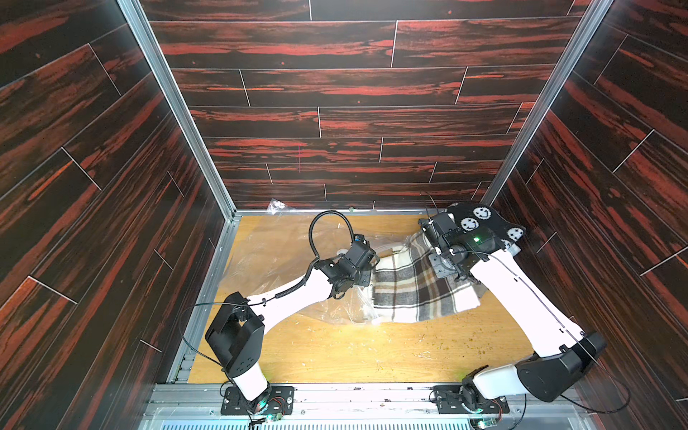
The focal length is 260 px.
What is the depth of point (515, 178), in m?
1.02
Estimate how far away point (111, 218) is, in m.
0.63
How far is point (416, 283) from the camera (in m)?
0.88
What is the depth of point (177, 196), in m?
0.88
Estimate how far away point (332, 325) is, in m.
0.88
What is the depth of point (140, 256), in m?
0.72
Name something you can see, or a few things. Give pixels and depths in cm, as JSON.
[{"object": "aluminium front rail", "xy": [315, 407], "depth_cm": 74.4}]
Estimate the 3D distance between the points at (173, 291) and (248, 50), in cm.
77.5
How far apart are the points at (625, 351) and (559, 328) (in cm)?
41.4
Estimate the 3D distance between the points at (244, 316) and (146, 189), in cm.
53.2
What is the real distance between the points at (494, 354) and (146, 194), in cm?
115.7
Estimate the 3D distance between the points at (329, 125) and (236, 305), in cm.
69.9
